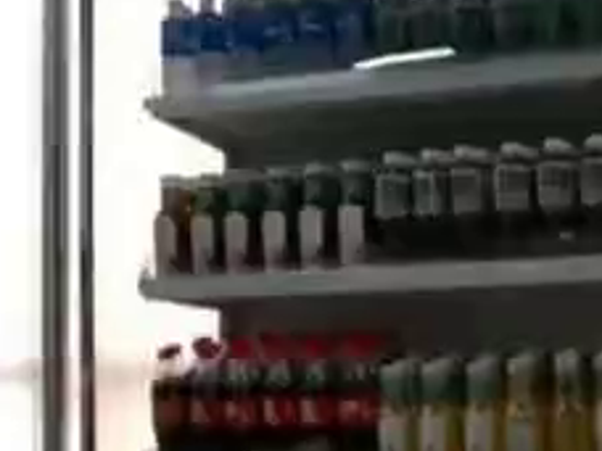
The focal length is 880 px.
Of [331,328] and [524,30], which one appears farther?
[331,328]

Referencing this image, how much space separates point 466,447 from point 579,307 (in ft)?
1.446

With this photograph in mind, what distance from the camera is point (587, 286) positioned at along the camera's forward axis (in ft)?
5.444

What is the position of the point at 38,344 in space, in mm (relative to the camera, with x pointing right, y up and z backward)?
(-685, -323, -2527)

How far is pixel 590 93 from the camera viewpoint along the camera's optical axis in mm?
1480

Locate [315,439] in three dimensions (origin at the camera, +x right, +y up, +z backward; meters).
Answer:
(0.029, -0.371, -1.528)

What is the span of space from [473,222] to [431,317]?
0.361m

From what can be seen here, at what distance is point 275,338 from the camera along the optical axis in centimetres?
169.7

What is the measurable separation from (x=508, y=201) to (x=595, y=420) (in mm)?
389

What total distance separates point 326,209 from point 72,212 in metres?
1.154

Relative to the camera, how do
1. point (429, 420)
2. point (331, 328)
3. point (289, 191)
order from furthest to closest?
point (331, 328), point (289, 191), point (429, 420)

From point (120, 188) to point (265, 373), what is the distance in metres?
1.057

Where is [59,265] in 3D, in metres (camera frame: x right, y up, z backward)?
(-0.623, -0.110, -2.506)

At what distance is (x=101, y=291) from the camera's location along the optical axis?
246.6 cm

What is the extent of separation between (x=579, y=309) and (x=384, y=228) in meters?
0.452

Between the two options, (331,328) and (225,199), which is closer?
(225,199)

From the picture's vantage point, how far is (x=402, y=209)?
4.968ft

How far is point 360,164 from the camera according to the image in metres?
1.574

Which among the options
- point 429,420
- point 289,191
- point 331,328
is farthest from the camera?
point 331,328

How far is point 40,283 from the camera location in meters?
2.515

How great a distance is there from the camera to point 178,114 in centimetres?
175.5

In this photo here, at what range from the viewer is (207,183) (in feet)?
5.560
